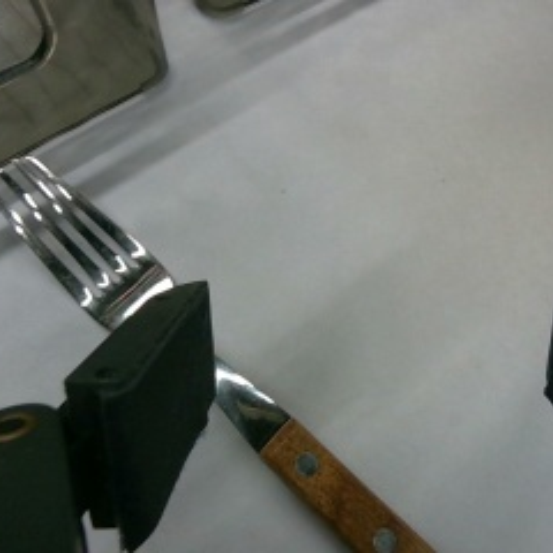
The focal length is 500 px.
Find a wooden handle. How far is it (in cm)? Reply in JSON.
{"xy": [372, 528], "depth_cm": 12.4}
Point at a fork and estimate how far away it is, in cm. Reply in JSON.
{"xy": [111, 273], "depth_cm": 14.5}
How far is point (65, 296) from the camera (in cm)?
14.3
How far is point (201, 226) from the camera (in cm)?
15.6
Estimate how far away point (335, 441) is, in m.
0.139
